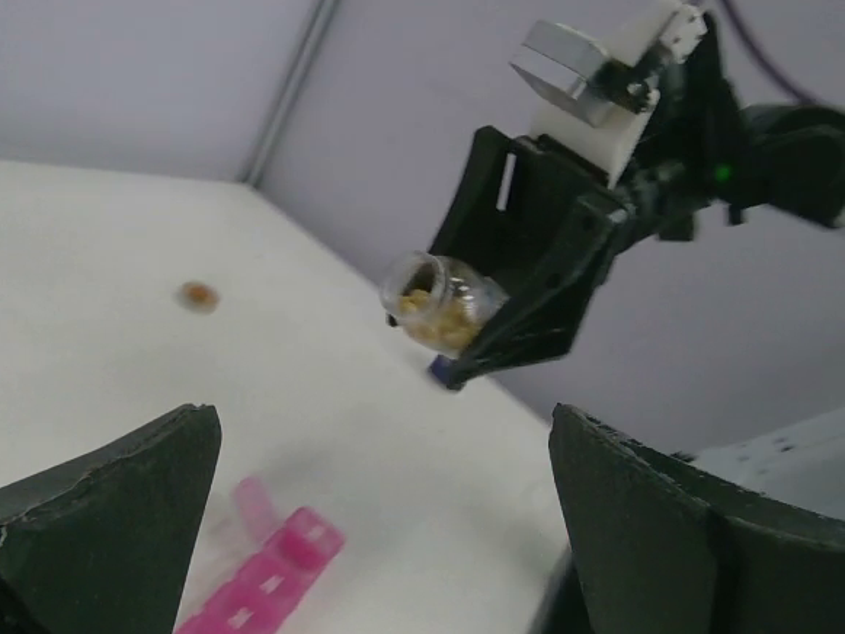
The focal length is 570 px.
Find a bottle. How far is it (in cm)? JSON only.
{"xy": [435, 295], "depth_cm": 28.7}
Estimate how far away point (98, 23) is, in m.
0.64
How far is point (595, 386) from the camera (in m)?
0.78
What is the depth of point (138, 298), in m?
0.53
